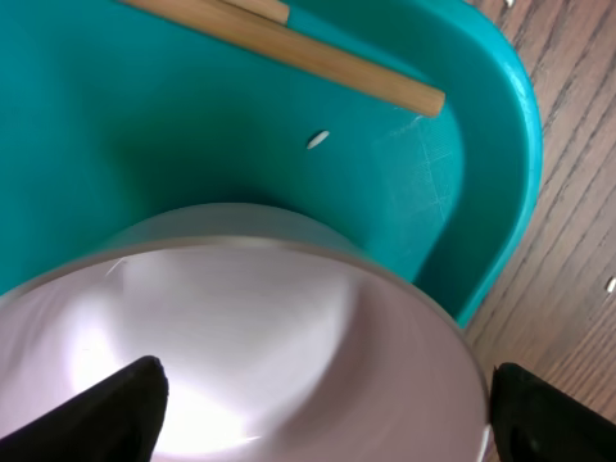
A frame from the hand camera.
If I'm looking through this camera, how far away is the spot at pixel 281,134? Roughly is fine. 107 millimeters
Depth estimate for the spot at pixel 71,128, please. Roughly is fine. 103 millimeters
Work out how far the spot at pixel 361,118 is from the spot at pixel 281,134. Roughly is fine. 21 millimeters
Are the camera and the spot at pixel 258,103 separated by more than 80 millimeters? Yes
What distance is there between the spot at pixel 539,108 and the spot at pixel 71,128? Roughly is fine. 123 millimeters
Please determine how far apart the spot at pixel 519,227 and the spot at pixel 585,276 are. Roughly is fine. 54 millimeters
